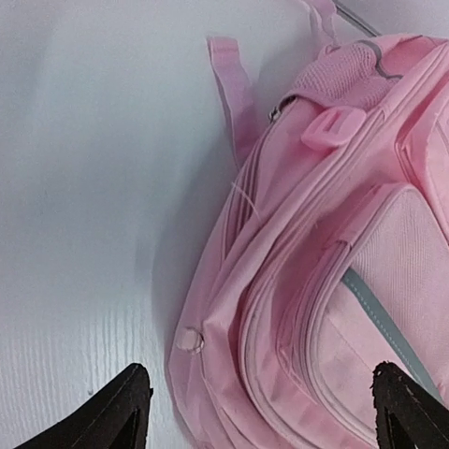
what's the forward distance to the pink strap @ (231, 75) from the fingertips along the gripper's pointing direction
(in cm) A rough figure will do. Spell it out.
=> Nineteen centimetres
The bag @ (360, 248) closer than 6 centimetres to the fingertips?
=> No
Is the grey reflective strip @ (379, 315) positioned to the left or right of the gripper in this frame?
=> Right
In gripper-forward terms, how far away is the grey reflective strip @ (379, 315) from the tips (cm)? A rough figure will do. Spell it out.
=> Six centimetres
